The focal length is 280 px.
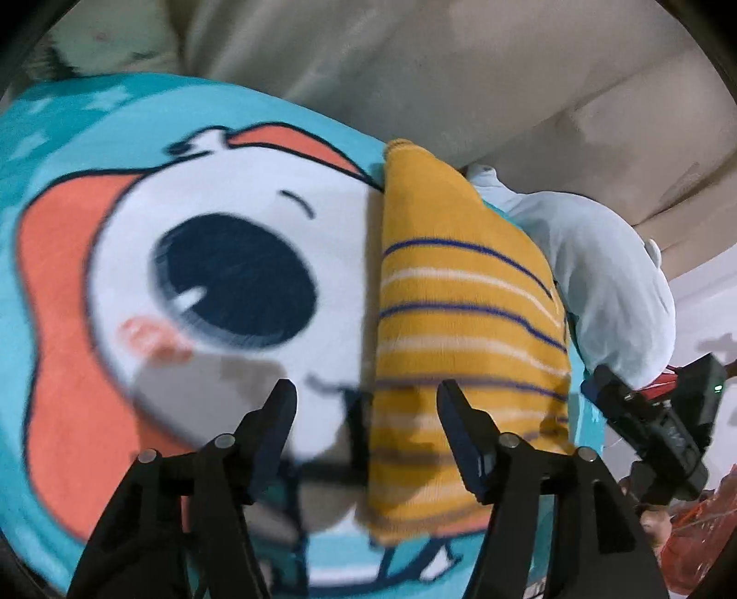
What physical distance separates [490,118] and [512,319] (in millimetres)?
260

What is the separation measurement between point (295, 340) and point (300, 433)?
60 millimetres

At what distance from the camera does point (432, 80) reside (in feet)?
0.766

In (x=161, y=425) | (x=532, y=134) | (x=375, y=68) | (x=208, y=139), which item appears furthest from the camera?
(x=532, y=134)

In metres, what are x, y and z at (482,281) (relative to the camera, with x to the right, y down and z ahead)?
(0.076, -0.018, 0.173)

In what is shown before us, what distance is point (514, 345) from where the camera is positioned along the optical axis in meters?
0.170

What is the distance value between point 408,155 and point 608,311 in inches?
13.06

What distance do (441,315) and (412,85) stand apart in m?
0.272

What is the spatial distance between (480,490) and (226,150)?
272 mm

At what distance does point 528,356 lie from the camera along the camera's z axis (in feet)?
0.582

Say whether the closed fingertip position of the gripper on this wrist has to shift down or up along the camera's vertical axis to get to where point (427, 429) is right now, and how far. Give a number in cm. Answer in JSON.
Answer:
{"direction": "down", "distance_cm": 3.1}

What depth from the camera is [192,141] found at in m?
0.178

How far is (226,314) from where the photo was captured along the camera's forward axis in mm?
159

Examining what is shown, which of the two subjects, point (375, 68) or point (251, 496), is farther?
point (375, 68)

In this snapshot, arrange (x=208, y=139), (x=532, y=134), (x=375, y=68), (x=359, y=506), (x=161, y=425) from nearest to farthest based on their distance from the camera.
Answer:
(x=161, y=425) < (x=359, y=506) < (x=208, y=139) < (x=375, y=68) < (x=532, y=134)

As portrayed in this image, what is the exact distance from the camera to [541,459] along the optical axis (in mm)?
65

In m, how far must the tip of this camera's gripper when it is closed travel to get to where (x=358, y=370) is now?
0.061

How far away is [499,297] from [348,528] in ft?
0.617

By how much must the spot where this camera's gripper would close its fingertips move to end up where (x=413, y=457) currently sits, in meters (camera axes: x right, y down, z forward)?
(0.026, 0.046, 0.008)

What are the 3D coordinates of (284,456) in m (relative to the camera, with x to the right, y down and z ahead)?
(-0.050, 0.091, 0.152)

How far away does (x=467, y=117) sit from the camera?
271 mm

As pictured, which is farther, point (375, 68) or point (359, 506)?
point (375, 68)

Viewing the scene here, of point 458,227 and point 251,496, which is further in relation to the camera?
point 458,227

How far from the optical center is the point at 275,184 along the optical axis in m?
0.202

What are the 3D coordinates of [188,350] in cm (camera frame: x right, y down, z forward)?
(-10.5, 2.5, 14.2)

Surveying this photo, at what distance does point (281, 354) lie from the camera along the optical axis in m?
0.170

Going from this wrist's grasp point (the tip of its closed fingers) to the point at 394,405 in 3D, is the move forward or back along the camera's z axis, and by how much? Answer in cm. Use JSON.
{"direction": "forward", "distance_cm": 2.1}
